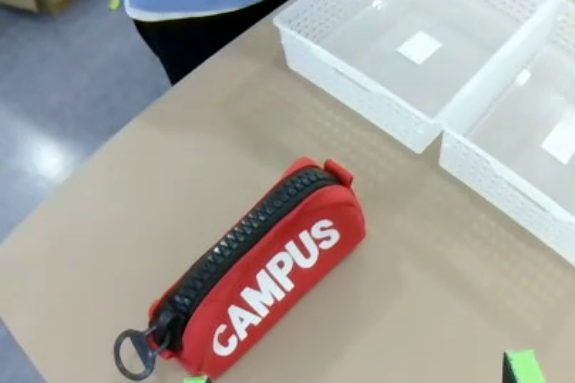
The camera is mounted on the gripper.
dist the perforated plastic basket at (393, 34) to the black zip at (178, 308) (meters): 0.434
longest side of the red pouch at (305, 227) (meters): 0.215
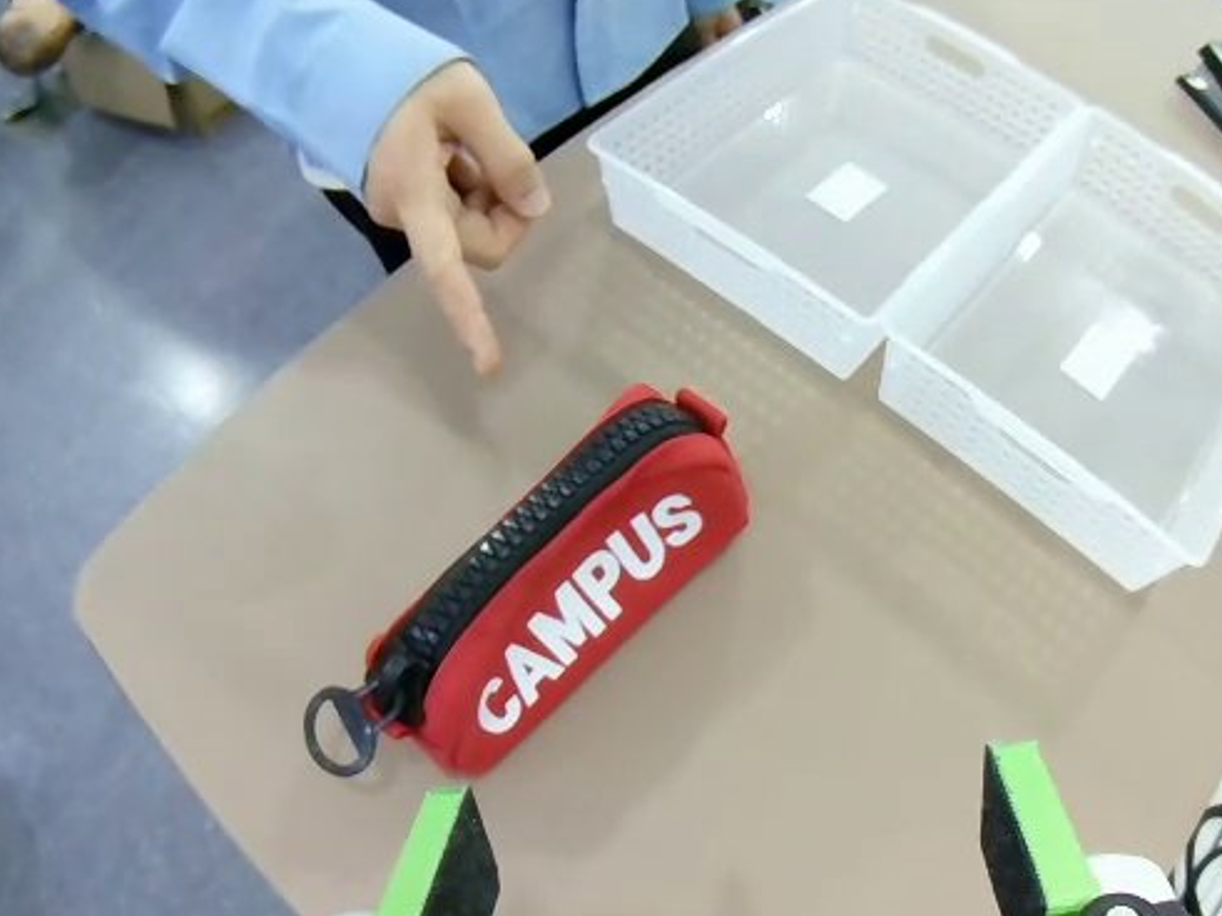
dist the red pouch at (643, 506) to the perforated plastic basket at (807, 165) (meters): 0.331
